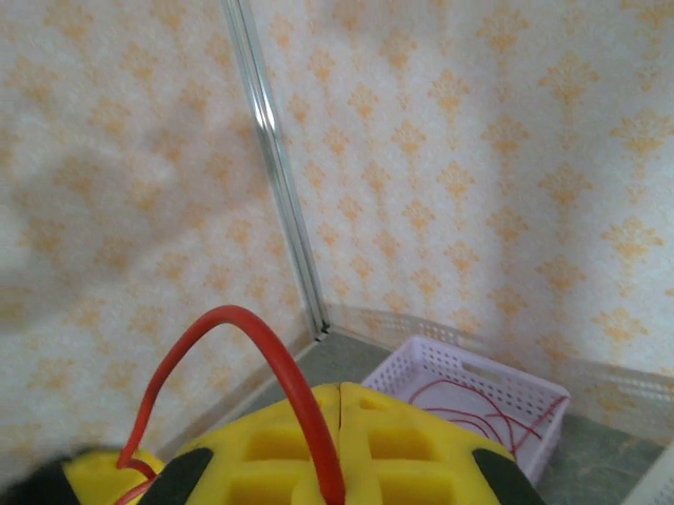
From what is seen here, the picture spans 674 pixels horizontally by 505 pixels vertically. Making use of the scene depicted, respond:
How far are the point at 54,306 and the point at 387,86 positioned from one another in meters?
0.56

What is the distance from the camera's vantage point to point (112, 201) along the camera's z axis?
0.60 meters

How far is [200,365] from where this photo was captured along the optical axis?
0.76 meters

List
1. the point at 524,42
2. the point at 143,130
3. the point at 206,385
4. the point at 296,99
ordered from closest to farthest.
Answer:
the point at 524,42, the point at 143,130, the point at 296,99, the point at 206,385

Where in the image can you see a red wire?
(229, 314)

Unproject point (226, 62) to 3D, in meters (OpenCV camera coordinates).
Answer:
(-0.196, -0.320, 0.702)

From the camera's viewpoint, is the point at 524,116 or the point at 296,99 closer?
the point at 524,116

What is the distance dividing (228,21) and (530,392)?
75.4 cm

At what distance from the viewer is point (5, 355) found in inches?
21.03

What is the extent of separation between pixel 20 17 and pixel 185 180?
0.924 feet

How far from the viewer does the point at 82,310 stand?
1.949 feet

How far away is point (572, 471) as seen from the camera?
1.734 ft

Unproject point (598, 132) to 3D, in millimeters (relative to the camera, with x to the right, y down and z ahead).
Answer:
(281, -128, 445)

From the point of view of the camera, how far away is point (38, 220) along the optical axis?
53.8 centimetres

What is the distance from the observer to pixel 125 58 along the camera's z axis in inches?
23.09

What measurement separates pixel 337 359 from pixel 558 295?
43.1cm

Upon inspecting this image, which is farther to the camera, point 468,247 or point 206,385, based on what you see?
point 206,385

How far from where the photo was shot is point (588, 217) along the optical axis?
0.49m
